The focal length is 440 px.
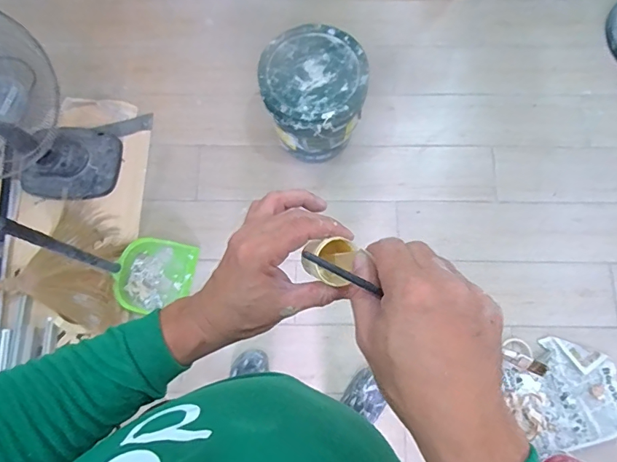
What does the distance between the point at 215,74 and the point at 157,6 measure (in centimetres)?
37.2

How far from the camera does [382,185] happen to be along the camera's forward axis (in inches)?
58.11

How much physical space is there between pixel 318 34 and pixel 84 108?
2.850 feet

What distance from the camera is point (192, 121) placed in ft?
5.077

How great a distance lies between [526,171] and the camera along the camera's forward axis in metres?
1.465

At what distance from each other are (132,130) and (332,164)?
70.3cm

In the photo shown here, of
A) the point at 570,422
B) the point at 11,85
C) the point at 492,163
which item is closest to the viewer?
the point at 11,85

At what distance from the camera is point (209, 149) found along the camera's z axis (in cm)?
153.3

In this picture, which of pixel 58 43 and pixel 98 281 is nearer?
pixel 98 281

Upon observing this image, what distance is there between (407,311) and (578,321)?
1346 millimetres

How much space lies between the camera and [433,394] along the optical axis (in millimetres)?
247

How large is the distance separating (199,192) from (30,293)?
0.612 m

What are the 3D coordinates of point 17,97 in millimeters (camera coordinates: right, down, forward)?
(-724, -331, 1102)

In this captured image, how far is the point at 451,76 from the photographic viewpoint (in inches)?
62.75

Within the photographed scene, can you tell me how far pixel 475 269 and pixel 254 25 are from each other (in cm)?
120.5

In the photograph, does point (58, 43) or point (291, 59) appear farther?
point (58, 43)

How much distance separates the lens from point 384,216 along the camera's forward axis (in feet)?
4.820

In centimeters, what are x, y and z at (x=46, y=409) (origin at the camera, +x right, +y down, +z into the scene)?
(-19.2, 13.1, 32.5)

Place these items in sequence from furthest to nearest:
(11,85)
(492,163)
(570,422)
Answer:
1. (492,163)
2. (570,422)
3. (11,85)

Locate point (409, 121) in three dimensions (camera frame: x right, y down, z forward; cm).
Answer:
(35.3, -38.0, 152.1)

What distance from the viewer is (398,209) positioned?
1.460 m

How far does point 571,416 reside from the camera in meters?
1.250

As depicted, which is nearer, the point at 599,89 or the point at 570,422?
the point at 570,422
